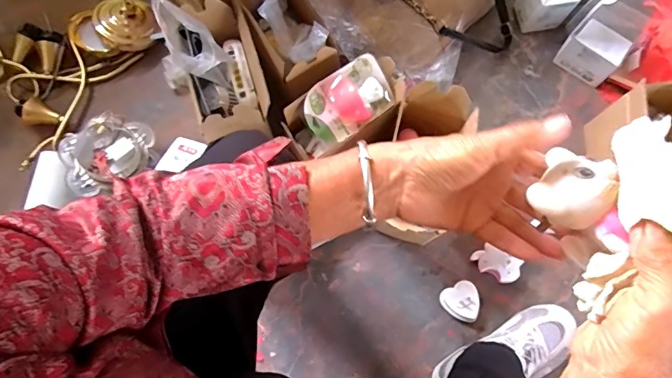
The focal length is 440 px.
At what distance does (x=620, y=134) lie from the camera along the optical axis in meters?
0.280

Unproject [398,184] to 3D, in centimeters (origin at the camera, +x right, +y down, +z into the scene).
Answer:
(4.3, -0.3, 30.4)

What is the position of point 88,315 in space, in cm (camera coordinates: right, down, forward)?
(-13.6, 7.0, 24.2)

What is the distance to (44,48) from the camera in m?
0.862

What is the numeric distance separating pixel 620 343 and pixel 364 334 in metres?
0.544

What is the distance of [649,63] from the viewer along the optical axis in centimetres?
84.1

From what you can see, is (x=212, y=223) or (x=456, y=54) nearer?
(x=212, y=223)

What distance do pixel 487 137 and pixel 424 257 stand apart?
53.2 cm

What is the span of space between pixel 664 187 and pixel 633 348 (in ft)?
0.310

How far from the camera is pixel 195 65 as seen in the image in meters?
0.667

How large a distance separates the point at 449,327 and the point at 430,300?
5.3 cm

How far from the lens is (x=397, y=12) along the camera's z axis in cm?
80.7

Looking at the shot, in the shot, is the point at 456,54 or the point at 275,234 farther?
the point at 456,54

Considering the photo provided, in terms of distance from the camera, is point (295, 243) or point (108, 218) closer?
point (108, 218)

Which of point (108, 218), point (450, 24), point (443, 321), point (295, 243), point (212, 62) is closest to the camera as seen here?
point (108, 218)

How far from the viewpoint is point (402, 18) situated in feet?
2.646

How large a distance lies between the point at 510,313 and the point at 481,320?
0.164ft

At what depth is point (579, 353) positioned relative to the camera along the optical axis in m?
0.271

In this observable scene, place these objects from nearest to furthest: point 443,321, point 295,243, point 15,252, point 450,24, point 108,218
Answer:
point 15,252 < point 108,218 < point 295,243 < point 443,321 < point 450,24

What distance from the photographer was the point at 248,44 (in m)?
0.757

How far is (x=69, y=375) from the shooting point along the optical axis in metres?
0.207

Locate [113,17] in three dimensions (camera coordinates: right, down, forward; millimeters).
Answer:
(-449, -346, 888)

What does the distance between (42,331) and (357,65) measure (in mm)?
591
